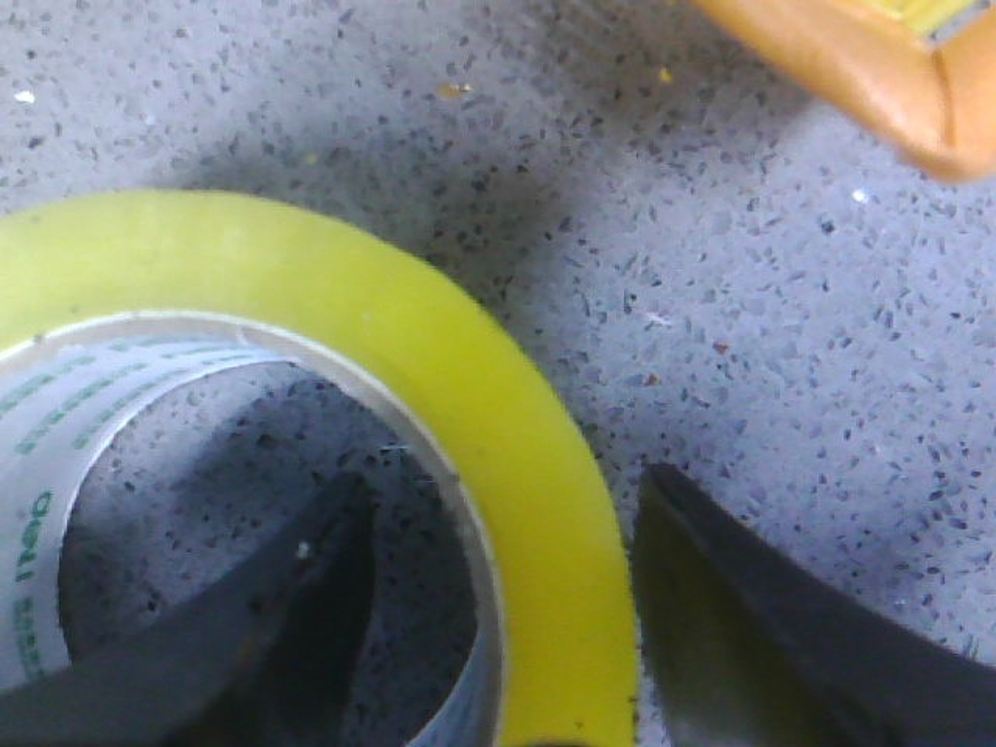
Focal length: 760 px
(1) How far the fingers are from the tape at (x=406, y=327) (centimetres)? Just the number.
Solution: 4.6
